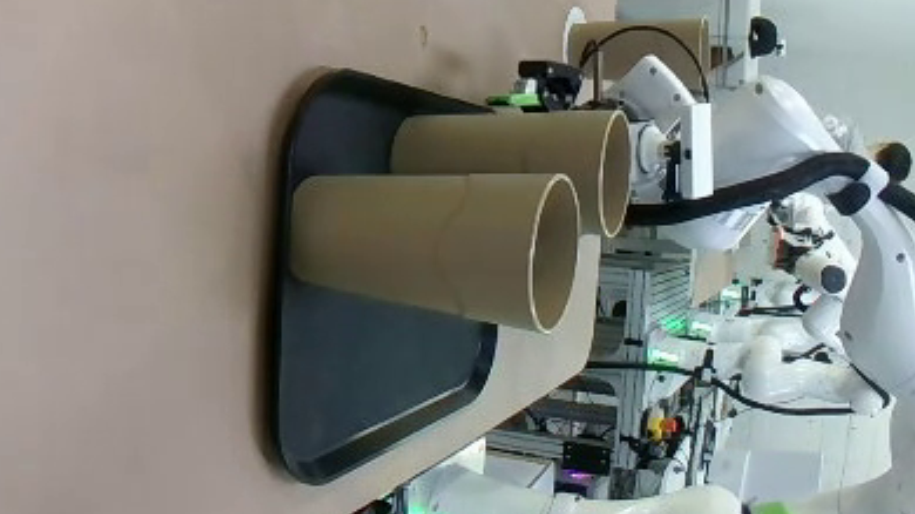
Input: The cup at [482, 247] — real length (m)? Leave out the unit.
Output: 0.166
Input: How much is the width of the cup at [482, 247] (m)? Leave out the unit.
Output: 0.072
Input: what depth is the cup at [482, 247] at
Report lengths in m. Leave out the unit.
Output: 0.427
